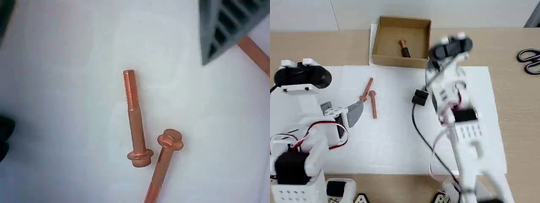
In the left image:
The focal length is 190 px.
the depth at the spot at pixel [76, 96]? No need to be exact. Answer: I'd say 216 mm.
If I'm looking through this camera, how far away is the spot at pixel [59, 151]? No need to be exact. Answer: 216 mm.
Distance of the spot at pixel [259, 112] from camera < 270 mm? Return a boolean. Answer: True
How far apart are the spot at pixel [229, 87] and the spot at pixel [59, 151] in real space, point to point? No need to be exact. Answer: Roughly 198 mm in a straight line.
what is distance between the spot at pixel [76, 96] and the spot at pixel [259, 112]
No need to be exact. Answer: ~198 mm
